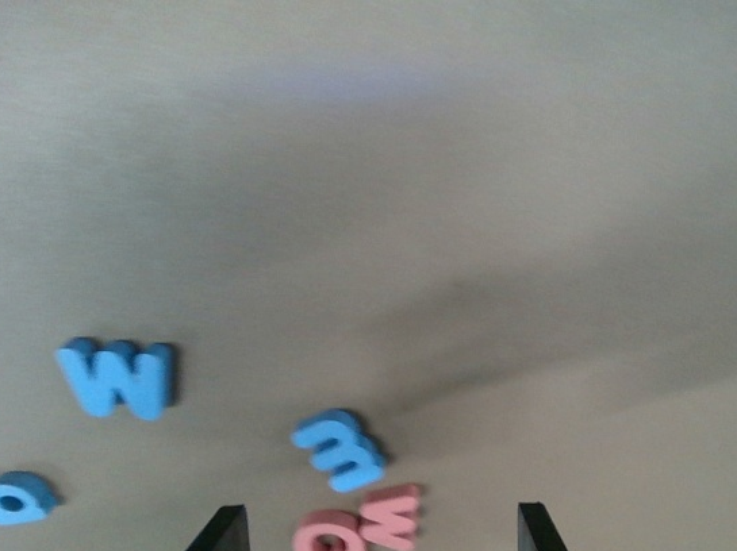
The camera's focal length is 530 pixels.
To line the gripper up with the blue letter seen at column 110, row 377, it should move 10.5 centimetres left and 3.7 centimetres up.
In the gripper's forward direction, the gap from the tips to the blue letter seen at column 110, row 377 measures 3.7 centimetres.
